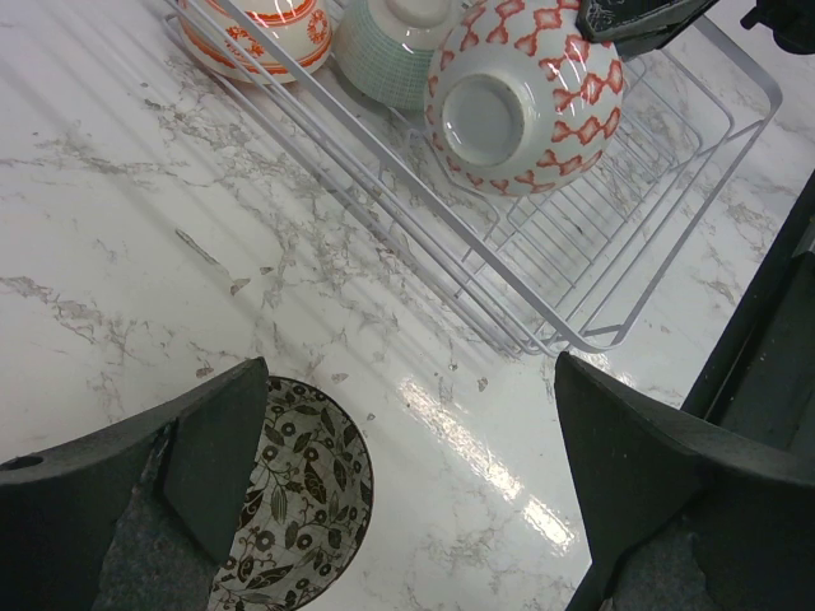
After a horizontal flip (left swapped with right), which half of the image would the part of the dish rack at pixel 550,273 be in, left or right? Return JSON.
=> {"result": "left"}
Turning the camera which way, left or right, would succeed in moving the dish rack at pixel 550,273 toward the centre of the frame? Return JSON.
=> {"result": "right"}
